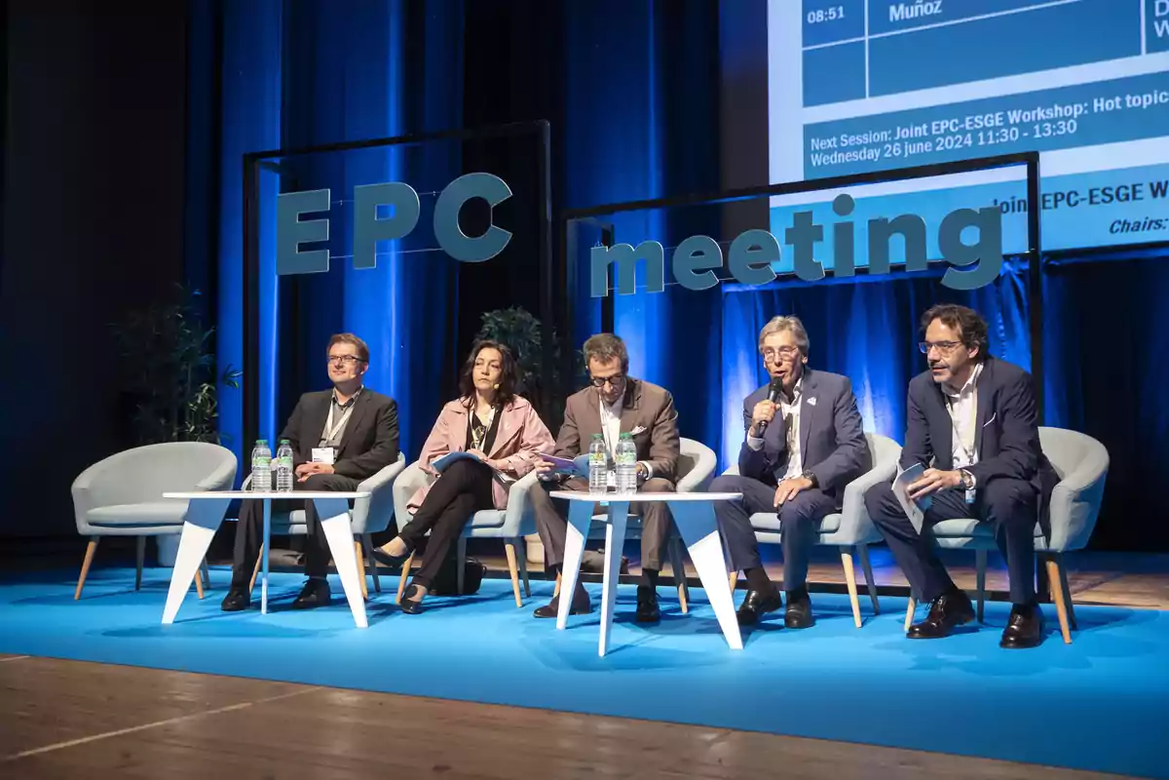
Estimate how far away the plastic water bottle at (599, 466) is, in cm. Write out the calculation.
Edges: (598, 433), (598, 492)
Actual size ≈ 19.7 cm
Size in pixels = 492 − 433 = 59 px
Focal length ≈ 1200 px
Distance = focal length × actual size / size in pixels = 1200 × 19.7 / 59 = 400.7 cm
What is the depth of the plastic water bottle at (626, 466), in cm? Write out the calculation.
Edges: (623, 432), (627, 492)
Actual size ≈ 19.2 cm
Size in pixels = √((627 − 623)² + (492 − 432)²) = 60 px
Distance = focal length × actual size / size in pixels = 1200 × 19.2 / 60 = 384.0 cm
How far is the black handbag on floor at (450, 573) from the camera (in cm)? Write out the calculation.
Edges: (430, 592), (485, 568)
Actual size ≈ 25.8 cm
Size in pixels = √((485 − 430)² + (592 − 568)²) = 60 px
Distance = focal length × actual size / size in pixels = 1200 × 25.8 / 60 = 516.0 cm
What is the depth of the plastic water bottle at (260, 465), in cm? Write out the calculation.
Edges: (261, 439), (260, 491)
Actual size ≈ 19.3 cm
Size in pixels = √((261 − 260)² + (491 − 439)²) = 52 px
Distance = focal length × actual size / size in pixels = 1200 × 19.3 / 52 = 445.4 cm
